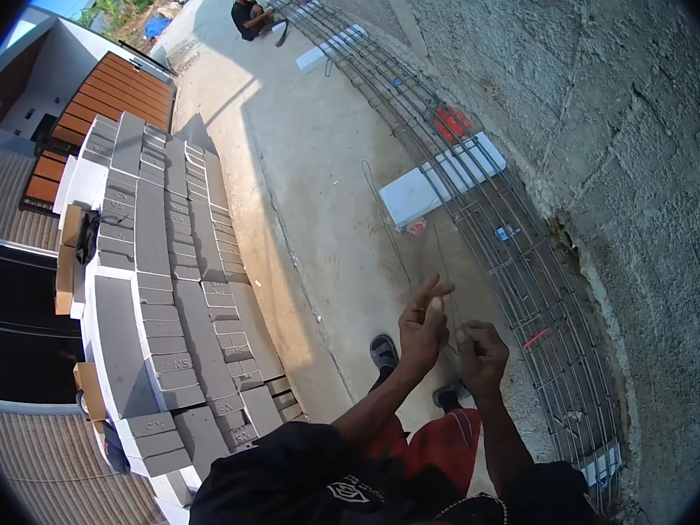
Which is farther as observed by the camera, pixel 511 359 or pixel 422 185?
pixel 422 185

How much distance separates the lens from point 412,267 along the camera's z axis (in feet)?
4.055

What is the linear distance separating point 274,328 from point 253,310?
0.551 ft

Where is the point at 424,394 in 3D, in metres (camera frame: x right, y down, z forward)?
(0.344, 0.617, 1.120)

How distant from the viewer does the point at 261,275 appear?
1.605m

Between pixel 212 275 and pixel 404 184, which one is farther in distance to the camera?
pixel 212 275

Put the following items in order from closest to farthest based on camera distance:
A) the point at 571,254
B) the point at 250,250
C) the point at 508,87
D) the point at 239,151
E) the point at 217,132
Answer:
the point at 508,87
the point at 571,254
the point at 250,250
the point at 239,151
the point at 217,132

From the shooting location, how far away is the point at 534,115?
619 mm

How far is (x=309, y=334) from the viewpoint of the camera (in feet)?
4.692

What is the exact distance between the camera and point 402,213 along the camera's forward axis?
125.2 centimetres

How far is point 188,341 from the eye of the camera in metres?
1.012

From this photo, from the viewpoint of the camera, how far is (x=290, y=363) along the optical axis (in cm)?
145.4

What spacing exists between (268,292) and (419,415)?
1095 mm

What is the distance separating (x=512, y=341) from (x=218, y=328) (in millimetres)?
1403

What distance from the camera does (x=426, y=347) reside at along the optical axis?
0.328 metres

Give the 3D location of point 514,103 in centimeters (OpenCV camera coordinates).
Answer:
(56.4, -54.8, 68.0)

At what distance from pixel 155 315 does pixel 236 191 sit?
1198 millimetres

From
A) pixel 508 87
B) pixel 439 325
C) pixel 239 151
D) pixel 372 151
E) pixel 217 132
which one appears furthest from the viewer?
pixel 217 132

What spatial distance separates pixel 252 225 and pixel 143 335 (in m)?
1.052

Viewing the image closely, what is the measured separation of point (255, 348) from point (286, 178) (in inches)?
41.51

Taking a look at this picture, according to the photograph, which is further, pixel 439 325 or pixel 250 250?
pixel 250 250

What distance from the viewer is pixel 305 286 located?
149.2 cm

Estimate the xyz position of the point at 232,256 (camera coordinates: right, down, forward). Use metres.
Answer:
(-0.764, -0.036, 1.634)
